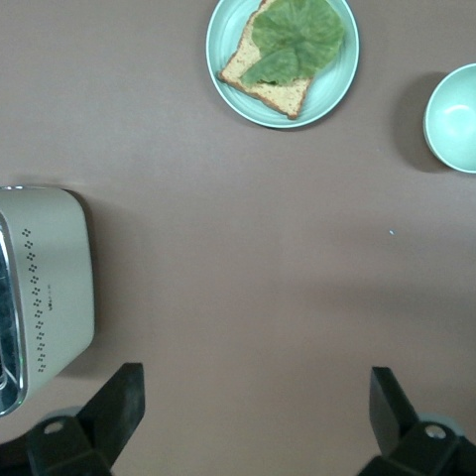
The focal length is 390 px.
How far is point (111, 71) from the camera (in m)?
0.521
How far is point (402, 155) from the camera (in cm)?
54.0
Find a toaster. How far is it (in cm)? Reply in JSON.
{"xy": [26, 267], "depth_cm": 41.1}
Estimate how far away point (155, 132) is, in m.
0.535
